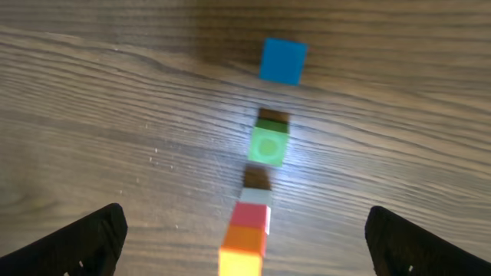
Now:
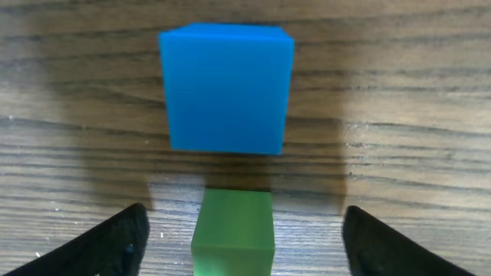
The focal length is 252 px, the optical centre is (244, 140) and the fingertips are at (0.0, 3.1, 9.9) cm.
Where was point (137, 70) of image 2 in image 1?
[242, 56]
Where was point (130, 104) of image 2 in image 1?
[236, 70]
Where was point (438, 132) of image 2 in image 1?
[369, 101]
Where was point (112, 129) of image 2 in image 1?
[223, 81]
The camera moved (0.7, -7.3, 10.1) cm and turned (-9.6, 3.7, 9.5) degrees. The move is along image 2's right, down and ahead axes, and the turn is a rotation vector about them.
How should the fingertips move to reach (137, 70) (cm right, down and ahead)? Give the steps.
Match in image 1: (242, 56)
Lens distortion: small
Without the rotation = (242, 56) rotated by (9.6, -3.7, -9.5) degrees = (206, 9)
Shift in x = 206 - 137 = 69 px
Pixels from centre = 206 - 244 = -38 px
Depth = (focal length · move right - pixels from centre · move ahead) / shift = (252 · 0.7 - (-38) · 10.1) / 69 = (176.4 - (-383.8)) / 69 = 560.2 / 69 = 8.1 cm
Right of the camera = (x - centre x) · depth / focal length = (137 - 244) · 8.1 / 252 = -3.4 cm
Down from the camera = (y - centre y) · depth / focal length = (70 - 140) · 8.1 / 252 = -2.2 cm
Offset = (right, down, depth) - fingertips = (-3.4, -2.2, 8.1) - (0.0, 3.1, 9.9) = (-3.4, -5.3, -1.8) cm
Would the fingertips close on that exact spot? no
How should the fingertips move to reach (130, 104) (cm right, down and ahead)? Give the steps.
Match in image 1: (236, 70)
Lens distortion: small
Without the rotation = (236, 70) rotated by (9.6, -3.7, -9.5) degrees = (203, 25)
Shift in y = 25 - 104 = -79 px
Pixels from centre = 25 - 140 = -115 px
Depth = (focal length · move down - pixels from centre · move ahead) / shift = (252 · (-7.3) - (-115) · 10.1) / (-79) = (-1839.6 - (-1161.5)) / (-79) = -678.1 / (-79) = 8.6 cm
Right of the camera = (x - centre x) · depth / focal length = (130 - 244) · 8.6 / 252 = -3.9 cm
Down from the camera = (y - centre y) · depth / focal length = (104 - 140) · 8.6 / 252 = -1.2 cm
Offset = (right, down, depth) - fingertips = (-3.9, -1.2, 8.6) - (0.0, 3.1, 9.9) = (-3.9, -4.3, -1.3) cm
Would the fingertips close on that exact spot? no
